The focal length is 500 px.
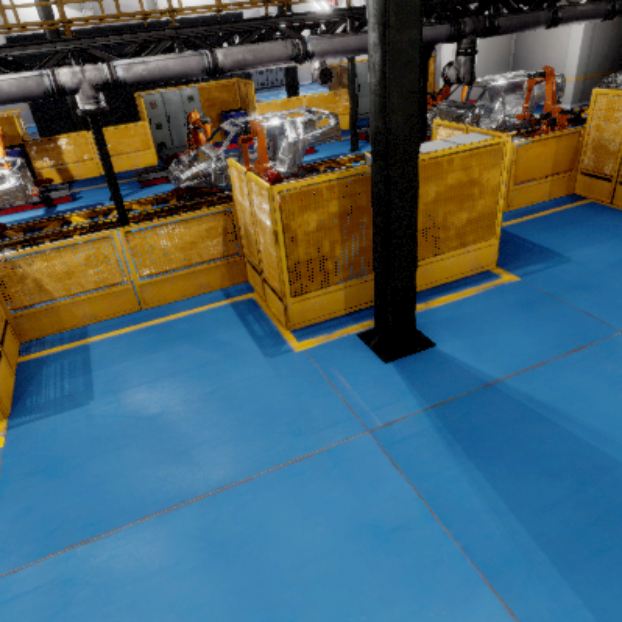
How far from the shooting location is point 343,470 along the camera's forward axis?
5.26m

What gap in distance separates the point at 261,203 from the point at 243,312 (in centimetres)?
198

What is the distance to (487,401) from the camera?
235 inches

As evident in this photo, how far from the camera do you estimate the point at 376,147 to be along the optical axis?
19.1ft

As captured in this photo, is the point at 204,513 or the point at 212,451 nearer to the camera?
the point at 204,513

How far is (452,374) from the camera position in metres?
6.46

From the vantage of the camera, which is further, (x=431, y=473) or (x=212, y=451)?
(x=212, y=451)

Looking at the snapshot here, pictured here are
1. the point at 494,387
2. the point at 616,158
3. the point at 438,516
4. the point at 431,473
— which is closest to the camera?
the point at 438,516

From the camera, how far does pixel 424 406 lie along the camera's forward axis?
6.00 metres

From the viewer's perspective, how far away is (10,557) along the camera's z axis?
4.68m

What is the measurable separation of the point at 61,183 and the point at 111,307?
11.0 m

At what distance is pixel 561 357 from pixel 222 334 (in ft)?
15.9

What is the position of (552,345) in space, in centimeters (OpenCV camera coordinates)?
(328, 47, 682)

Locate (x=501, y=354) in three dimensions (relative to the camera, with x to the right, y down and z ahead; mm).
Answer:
(2553, 592, 6737)

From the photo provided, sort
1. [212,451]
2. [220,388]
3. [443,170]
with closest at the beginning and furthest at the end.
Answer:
[212,451], [220,388], [443,170]

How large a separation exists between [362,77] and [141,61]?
44.9 ft

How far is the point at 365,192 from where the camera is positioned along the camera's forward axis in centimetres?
722

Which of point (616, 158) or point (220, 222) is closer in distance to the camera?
point (220, 222)

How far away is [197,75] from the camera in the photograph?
1023 centimetres

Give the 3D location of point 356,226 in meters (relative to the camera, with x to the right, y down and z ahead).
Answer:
(0.66, -1.24, 7.41)

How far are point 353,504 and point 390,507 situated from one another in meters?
0.36

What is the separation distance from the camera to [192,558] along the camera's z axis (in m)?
4.51

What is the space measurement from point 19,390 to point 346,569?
529 centimetres
